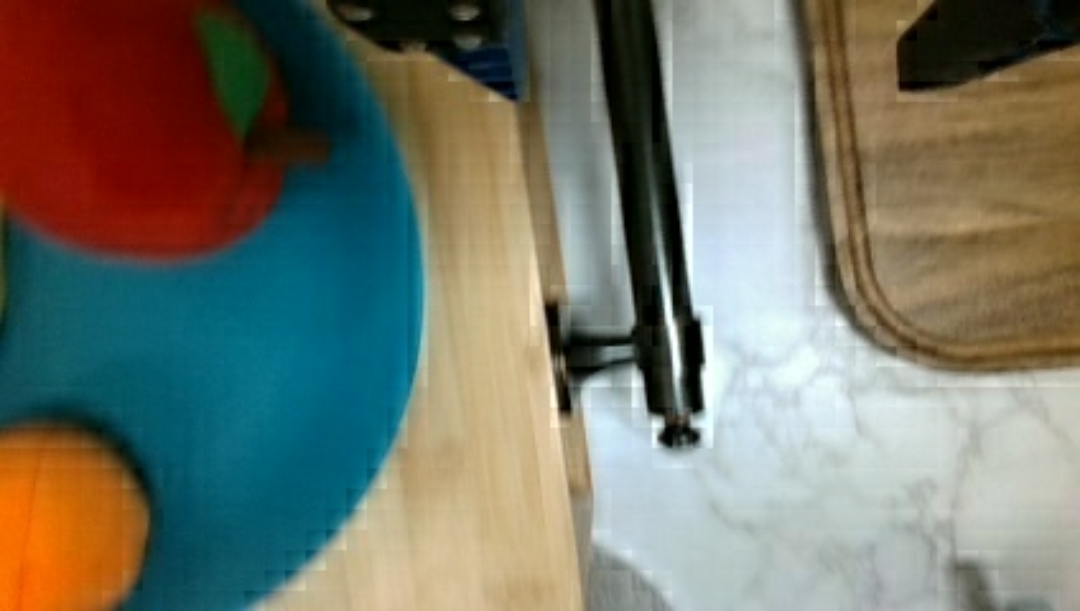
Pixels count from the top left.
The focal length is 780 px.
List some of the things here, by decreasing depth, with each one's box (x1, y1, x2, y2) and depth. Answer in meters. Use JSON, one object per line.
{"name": "brown wooden tray", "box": [802, 0, 1080, 369], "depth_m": 0.340}
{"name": "blue plate", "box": [0, 0, 423, 611], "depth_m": 0.249}
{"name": "orange fruit", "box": [0, 425, 150, 611], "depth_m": 0.213}
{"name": "red apple", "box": [0, 0, 285, 260], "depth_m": 0.169}

